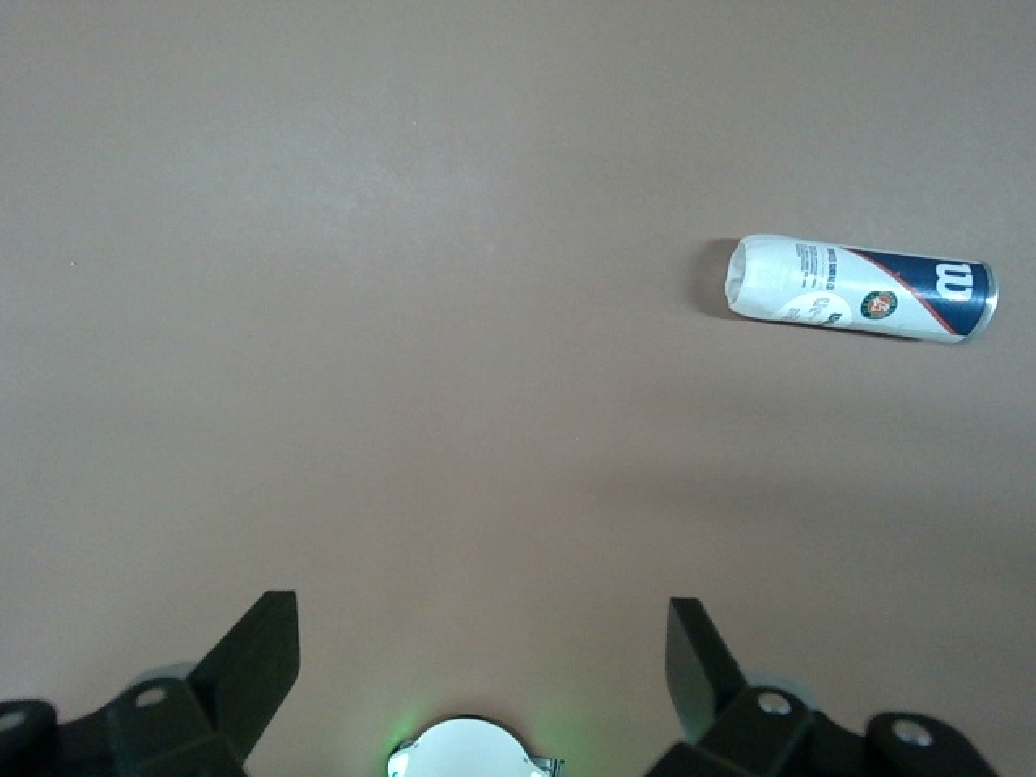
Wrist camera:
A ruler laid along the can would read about 22.4 cm.
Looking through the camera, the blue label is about 53.5 cm away.
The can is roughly 6.9 cm across.
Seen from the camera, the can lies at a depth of 54.1 cm.
